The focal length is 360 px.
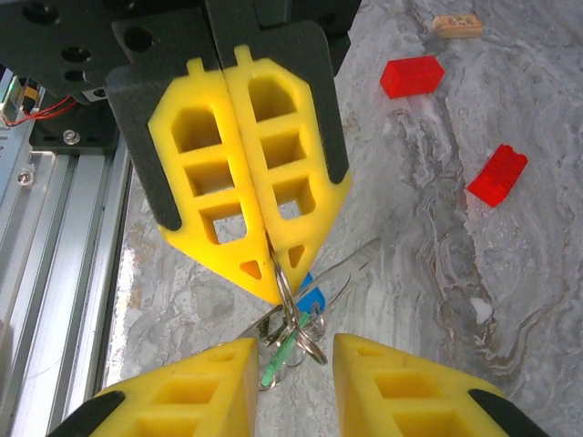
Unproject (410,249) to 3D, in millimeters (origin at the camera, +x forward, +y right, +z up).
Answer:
(313, 104, -27)

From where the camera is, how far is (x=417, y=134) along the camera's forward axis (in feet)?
1.251

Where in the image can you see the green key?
(278,360)

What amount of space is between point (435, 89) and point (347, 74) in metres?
0.108

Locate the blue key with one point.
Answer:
(311, 299)

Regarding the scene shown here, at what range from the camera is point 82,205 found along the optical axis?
294mm

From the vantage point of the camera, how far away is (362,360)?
0.247 ft

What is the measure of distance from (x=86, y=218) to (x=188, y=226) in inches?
9.68

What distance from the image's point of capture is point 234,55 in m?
0.082

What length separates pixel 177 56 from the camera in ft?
0.274

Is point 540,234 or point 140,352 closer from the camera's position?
point 140,352

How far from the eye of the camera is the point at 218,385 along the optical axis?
68mm

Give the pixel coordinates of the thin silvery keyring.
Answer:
[283,284]

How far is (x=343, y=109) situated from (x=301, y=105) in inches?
12.38

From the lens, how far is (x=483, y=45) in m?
0.477

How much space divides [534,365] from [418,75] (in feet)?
0.971

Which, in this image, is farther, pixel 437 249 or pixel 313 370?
pixel 437 249

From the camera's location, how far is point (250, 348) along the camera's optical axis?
0.274 ft

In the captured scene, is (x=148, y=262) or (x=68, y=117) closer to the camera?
(x=148, y=262)

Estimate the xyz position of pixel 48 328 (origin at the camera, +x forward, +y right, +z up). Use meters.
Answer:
(0.247, -0.171, -0.077)
